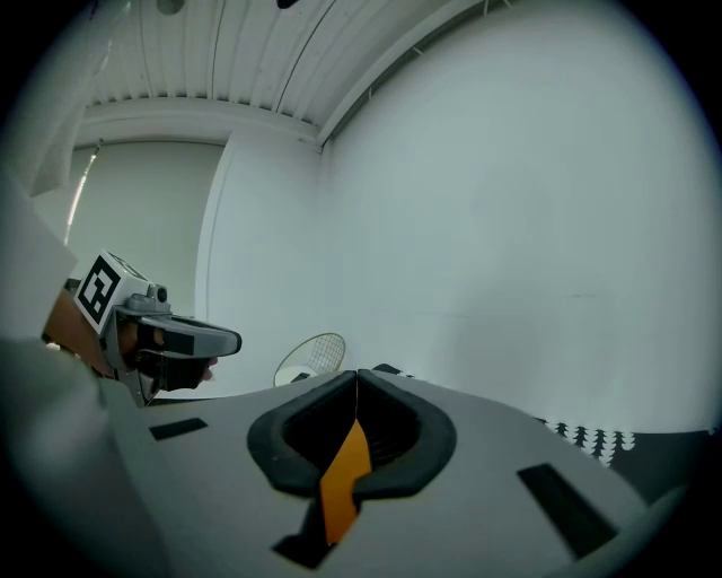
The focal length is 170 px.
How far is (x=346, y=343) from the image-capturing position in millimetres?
1127

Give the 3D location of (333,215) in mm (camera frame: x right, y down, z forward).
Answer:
(-215, -587, 1403)

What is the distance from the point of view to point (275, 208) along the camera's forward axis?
1.43 m

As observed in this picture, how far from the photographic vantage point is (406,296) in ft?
2.52

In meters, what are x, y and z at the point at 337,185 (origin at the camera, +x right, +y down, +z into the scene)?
(-0.183, -0.875, 1.403)

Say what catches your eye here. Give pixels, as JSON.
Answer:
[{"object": "slatted ceiling", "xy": [225, 57]}]

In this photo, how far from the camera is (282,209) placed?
1462 mm

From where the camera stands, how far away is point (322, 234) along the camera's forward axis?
154.9cm

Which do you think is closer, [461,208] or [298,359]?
[461,208]

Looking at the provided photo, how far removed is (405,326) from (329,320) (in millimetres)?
717

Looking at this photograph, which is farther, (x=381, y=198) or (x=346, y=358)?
(x=346, y=358)

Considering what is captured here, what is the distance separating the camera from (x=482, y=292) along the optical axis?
503 millimetres

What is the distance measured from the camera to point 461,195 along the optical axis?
1.853 ft

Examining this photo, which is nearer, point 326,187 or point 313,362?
point 313,362

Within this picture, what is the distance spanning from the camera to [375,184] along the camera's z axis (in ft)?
3.27

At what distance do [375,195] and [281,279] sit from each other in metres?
1.02

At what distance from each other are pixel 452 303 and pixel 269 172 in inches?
74.03

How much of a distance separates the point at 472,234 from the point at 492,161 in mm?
296
